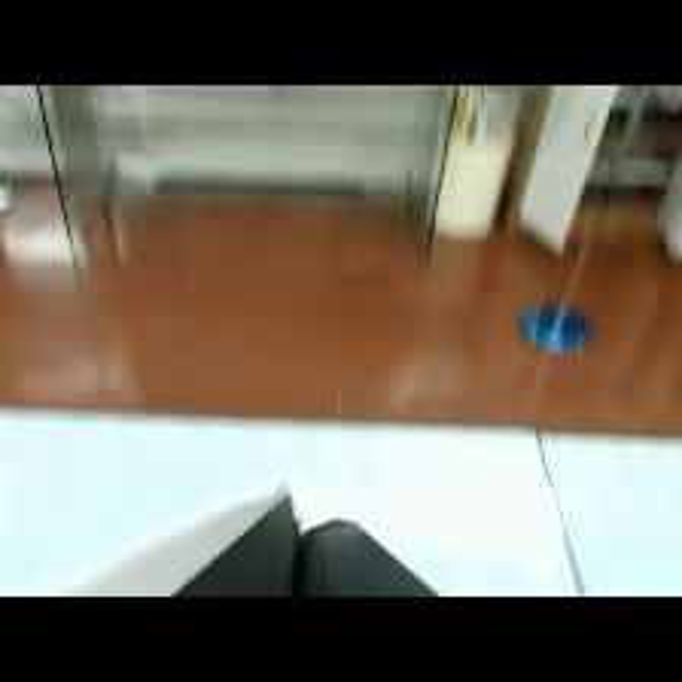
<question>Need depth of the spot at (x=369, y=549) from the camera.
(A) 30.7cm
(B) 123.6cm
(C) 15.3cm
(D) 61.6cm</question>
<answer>C</answer>
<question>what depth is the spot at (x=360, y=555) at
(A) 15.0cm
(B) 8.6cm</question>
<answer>A</answer>
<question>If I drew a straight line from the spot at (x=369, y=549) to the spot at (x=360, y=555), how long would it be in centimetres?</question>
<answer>0.4cm</answer>
